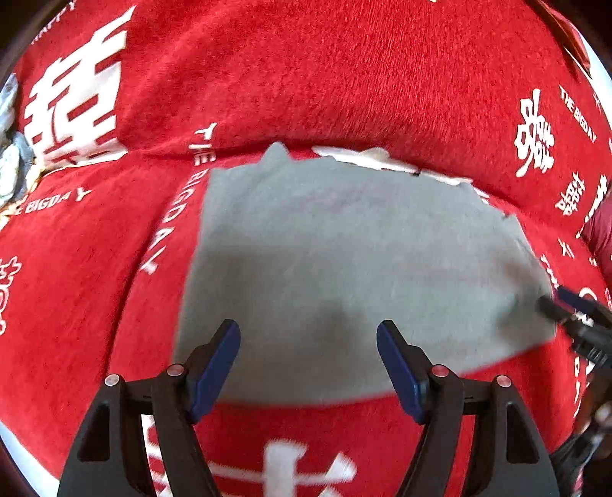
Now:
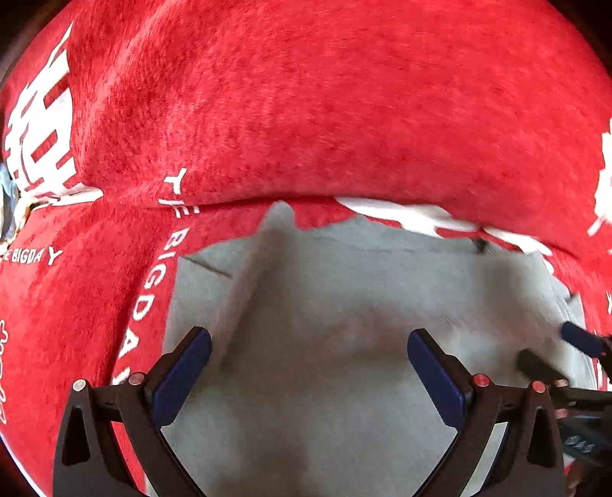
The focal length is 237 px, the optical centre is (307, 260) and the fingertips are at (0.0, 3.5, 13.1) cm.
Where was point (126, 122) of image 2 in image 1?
[173, 90]
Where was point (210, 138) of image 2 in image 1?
[238, 103]
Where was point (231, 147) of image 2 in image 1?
[251, 108]
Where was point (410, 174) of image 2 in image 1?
[357, 122]
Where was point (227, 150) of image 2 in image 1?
[249, 109]
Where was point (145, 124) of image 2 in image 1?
[187, 93]
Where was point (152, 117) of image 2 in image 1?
[193, 89]
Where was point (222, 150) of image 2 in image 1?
[245, 109]
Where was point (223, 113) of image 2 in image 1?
[248, 88]
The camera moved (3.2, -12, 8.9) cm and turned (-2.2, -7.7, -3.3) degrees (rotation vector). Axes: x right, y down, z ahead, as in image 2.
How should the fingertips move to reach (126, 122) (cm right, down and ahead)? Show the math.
Match in image 1: (173, 90)
Lens distortion: too large to triangulate
Estimated depth ≈ 14.7 cm
Right of the camera ≈ -17.4 cm
Down from the camera ≈ -13.3 cm
Offset = (right, down, depth) − fingertips = (-17.4, -13.3, 14.7) − (0.0, 3.5, 13.1) = (-17.4, -16.8, 1.6) cm
Would the fingertips close on that exact spot? no
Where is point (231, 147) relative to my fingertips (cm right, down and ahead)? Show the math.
Match in image 1: (251, 108)
Lens distortion: too large to triangulate
Estimated depth ≈ 16.1 cm
Right of the camera ≈ -5.9 cm
Down from the camera ≈ -8.7 cm
Offset = (right, down, depth) − fingertips = (-5.9, -8.7, 16.1) − (0.0, 3.5, 13.1) = (-5.9, -12.2, 3.0) cm
Would the fingertips close on that exact spot? no
